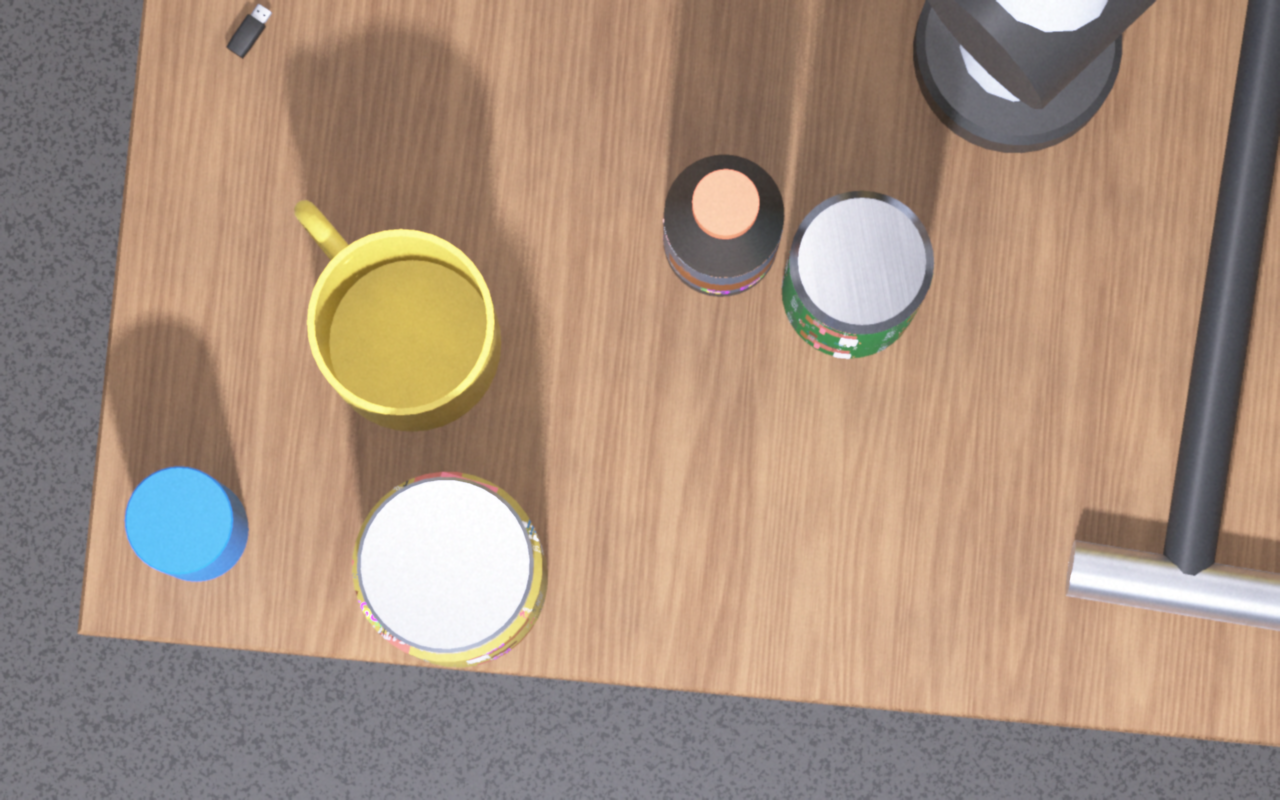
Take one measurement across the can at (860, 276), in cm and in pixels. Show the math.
Real size ~ 6.5 cm
Endpoints: (792, 242), (919, 306)
Size in the image = sqrt((919 - 792)**2 + (306 - 242)**2) = 142 px
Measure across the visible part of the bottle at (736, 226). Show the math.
Real size ~ 5.5 cm
Endpoints: (663, 218), (781, 232)
Size in the image = sqrt((781 - 663)**2 + (232 - 218)**2) = 119 px
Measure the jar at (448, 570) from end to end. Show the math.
Real size ~ 9.3 cm
Endpoints: (404, 482), (493, 659)
Size in the image = sqrt((493 - 404)**2 + (659 - 482)**2) = 198 px
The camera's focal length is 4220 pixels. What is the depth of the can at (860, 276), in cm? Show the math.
Depth = focal length * real size / size in the image = 4220 * 6.5 / 142 = 193.2 cm
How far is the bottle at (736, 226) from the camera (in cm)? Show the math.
Depth = focal length * real size / size in the image = 4220 * 5.5 / 119 = 195.0 cm
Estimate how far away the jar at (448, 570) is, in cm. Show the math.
Depth = focal length * real size / size in the image = 4220 * 9.3 / 198 = 198.2 cm
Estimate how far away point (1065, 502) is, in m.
2.03
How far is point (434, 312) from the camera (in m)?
2.04
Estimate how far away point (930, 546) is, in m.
2.03
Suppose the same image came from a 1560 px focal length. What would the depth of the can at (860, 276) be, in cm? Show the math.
Depth = focal length * real size / size in the image = 1560 * 6.5 / 142 = 71.4 cm
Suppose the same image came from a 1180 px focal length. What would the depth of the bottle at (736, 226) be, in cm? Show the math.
Depth = focal length * real size / size in the image = 1180 * 5.5 / 119 = 54.5 cm
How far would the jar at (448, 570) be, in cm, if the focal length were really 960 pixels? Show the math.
Depth = focal length * real size / size in the image = 960 * 9.3 / 198 = 45.1 cm
